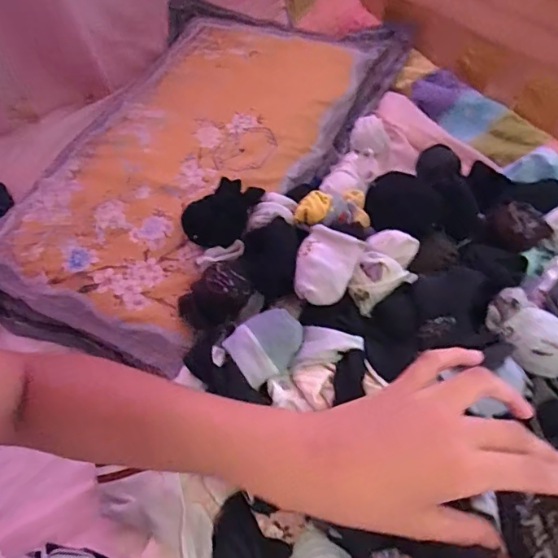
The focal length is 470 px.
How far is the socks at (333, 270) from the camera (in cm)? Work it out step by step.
Edge pixels: (341, 231), (308, 303)
True size ≈ 9.1 cm
Apparent size = √((341 − 308)² + (303 − 231)²) = 79 px
Depth = focal length × true size / apparent size = 470 × 9.1 / 79 = 54.1 cm
